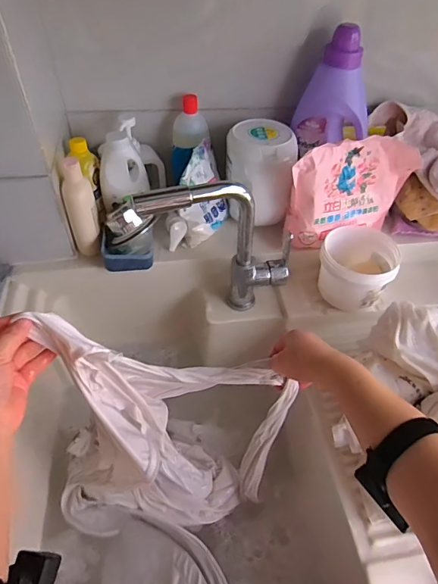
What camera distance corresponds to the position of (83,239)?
0.711m

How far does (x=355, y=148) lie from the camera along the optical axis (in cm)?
66.7

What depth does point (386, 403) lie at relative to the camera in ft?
1.369

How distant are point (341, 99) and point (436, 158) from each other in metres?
0.224

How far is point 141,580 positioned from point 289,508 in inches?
9.02

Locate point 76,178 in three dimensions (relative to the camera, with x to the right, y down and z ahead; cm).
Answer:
(-21.7, -17.5, 66.0)

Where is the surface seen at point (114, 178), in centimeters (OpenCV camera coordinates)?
(-17.5, -19.2, 72.5)

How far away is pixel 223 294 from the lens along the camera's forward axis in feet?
2.506

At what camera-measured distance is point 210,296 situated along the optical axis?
0.761 metres

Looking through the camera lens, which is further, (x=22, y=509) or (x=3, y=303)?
(x=3, y=303)

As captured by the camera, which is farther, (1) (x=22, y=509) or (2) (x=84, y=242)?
(2) (x=84, y=242)

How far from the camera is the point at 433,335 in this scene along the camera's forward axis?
550 millimetres

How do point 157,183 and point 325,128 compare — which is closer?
point 325,128

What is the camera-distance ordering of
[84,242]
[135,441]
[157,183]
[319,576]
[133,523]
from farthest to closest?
[157,183] > [84,242] > [133,523] > [319,576] > [135,441]

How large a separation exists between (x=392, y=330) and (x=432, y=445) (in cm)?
23.9

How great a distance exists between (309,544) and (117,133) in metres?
0.686

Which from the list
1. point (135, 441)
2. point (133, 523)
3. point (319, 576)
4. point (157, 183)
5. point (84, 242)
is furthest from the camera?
point (157, 183)

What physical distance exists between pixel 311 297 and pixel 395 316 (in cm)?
17.9

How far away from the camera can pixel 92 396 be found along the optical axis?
1.624 ft

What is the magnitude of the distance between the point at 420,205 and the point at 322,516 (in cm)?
56.1

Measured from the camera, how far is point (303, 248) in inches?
30.18

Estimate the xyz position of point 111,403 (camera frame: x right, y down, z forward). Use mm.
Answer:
(-128, 132, 516)

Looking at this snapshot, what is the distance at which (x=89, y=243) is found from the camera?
0.715m
